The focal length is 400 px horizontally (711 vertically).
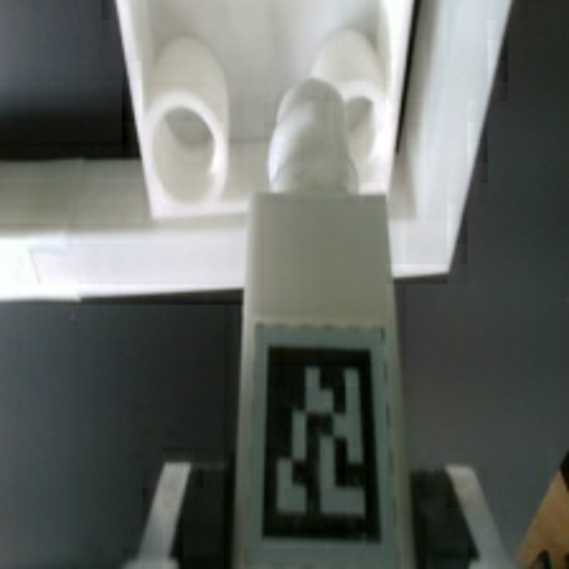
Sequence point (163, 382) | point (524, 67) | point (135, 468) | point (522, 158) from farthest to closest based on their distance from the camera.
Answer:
point (135, 468)
point (163, 382)
point (522, 158)
point (524, 67)

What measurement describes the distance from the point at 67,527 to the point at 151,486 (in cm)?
7.2

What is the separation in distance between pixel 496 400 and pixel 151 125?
10.13 inches

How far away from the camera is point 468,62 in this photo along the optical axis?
15.5 centimetres

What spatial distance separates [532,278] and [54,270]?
10.13 inches

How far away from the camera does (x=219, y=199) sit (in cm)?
17.4

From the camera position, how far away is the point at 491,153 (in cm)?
20.5

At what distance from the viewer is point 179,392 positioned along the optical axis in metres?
0.256

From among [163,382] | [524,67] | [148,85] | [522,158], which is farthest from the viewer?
[163,382]

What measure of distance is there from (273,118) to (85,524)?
0.241m

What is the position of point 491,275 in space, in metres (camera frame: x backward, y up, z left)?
(-0.240, 0.001, -0.121)

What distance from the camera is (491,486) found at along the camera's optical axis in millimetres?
339

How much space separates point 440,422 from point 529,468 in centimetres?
10.0

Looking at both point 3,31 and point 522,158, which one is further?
point 522,158

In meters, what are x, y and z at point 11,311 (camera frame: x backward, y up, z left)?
(-0.219, -0.010, 0.151)

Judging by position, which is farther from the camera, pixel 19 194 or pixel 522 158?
pixel 522 158

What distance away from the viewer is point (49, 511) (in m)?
0.296

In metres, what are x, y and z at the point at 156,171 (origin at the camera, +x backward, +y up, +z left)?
(-0.163, 0.025, 0.054)

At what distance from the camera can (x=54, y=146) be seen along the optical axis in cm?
18.3

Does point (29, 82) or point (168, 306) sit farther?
point (168, 306)

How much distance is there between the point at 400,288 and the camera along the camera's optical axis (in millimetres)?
238

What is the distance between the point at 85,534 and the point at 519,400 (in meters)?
0.333

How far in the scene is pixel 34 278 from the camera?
0.173 meters
